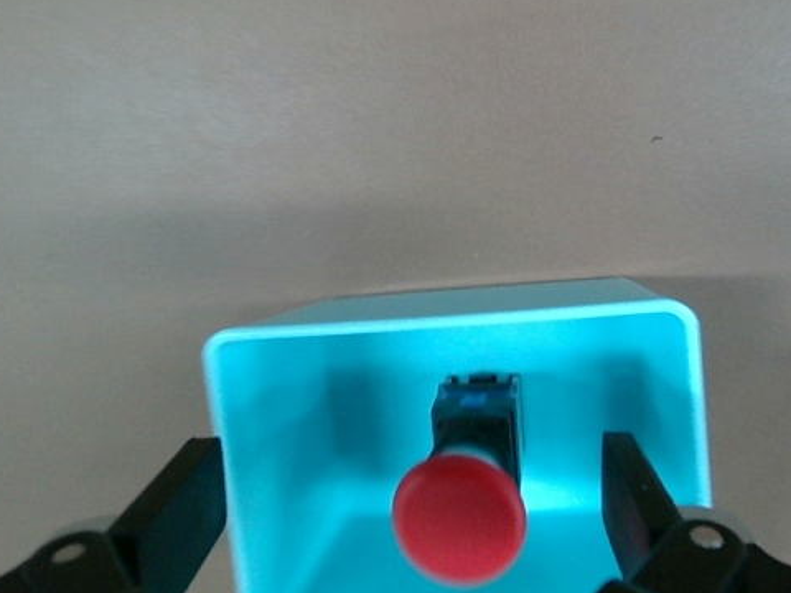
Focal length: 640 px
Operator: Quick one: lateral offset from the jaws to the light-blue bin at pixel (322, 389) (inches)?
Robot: left: 1.7 in
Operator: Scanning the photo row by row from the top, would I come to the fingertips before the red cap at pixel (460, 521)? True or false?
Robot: true
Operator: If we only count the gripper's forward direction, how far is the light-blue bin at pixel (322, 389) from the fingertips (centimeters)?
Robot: ~9.0 cm
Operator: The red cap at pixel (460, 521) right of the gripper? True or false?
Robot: true
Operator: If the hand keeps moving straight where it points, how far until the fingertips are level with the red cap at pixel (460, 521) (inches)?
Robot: ~0.4 in
